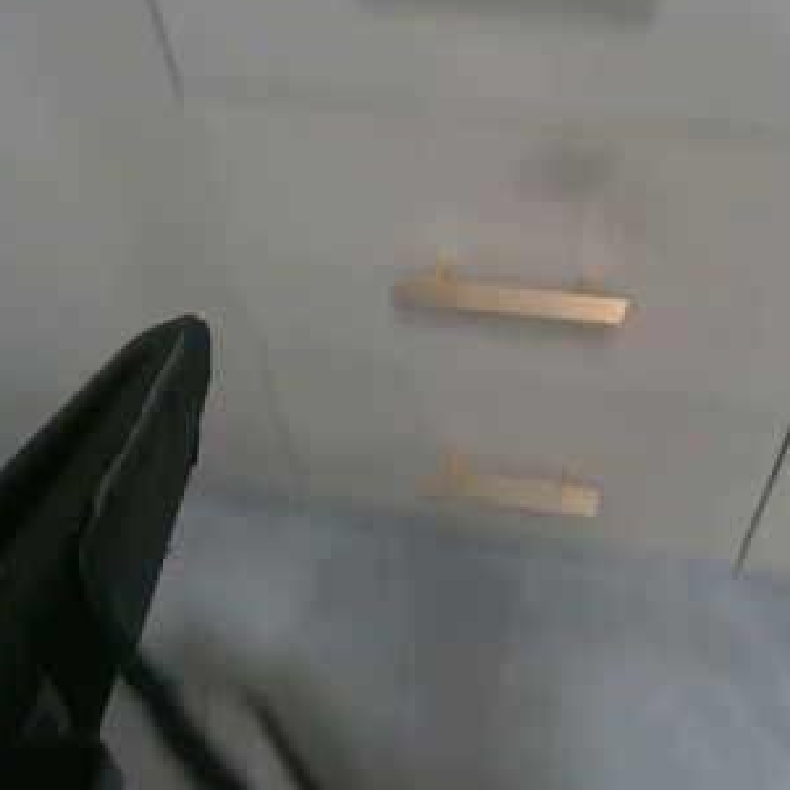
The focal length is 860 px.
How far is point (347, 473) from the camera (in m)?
0.788
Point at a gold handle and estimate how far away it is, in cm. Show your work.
Pixel: (562, 494)
Edges: (440, 476), (596, 495)
Size in the image = √((596 - 440)² + (495 - 476)²) = 157 px
Actual size ≈ 13.3 cm
Distance = focal length × actual size / size in the image = 860 × 13.3 / 157 = 72.9 cm
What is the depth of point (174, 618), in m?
0.885
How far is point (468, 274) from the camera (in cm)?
57.4
